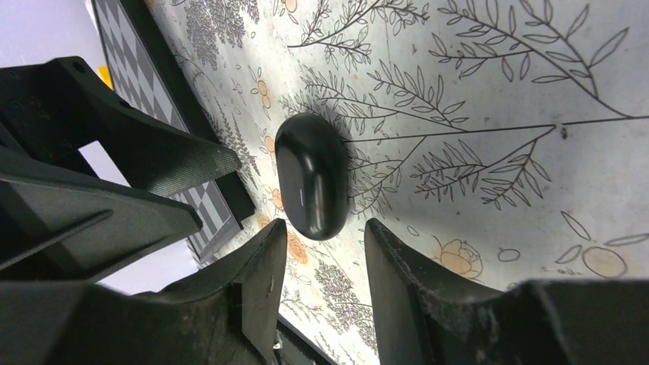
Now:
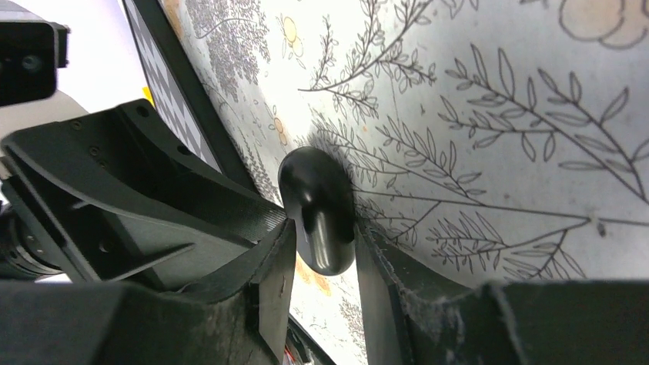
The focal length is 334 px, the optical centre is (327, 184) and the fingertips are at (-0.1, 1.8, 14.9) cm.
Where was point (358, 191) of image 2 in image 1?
[345, 142]
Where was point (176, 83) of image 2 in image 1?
[147, 53]
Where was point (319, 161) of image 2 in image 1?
[316, 122]
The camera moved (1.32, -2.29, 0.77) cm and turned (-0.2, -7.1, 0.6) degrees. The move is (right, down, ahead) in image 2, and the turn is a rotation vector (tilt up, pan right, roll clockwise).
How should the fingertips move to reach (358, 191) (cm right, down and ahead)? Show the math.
Same point in image 1: (345, 142)
Lens distortion: small
Without the rotation = (345, 142) rotated by (0.2, 7.1, -0.6) degrees = (387, 140)
Parallax in y = 140 - 191 = -51 px
Pixels from centre = 140 - 184 = -44 px
Depth = (focal length × move down - pixels from centre × move ahead) / parallax = (334 × (-2.29) - (-44) × 0.77) / (-51) = (-764.86 - (-33.88)) / (-51) = -730.98 / (-51) = 14.3 cm
Right of the camera = (x - centre x) × depth / focal length = (358 - 327) × 14.3 / 334 = 1.3 cm
Down from the camera = (y - centre y) × depth / focal length = (191 - 184) × 14.3 / 334 = 0.3 cm
Offset = (right, down, depth) - fingertips = (1.3, 0.3, 14.3) - (-0.1, 1.8, 14.9) = (1.4, -1.5, -0.6) cm
Would the fingertips close on that exact spot? maybe
